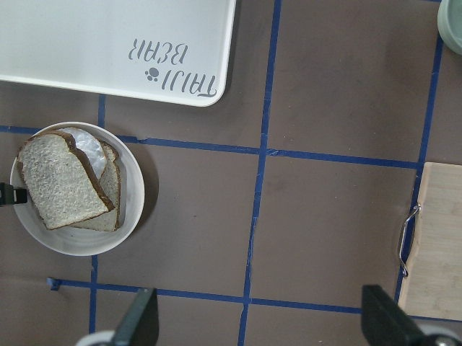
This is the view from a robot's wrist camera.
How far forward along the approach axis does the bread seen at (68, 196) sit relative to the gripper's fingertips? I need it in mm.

Approximately 319mm.

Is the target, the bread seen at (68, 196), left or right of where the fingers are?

From what I can see, left.

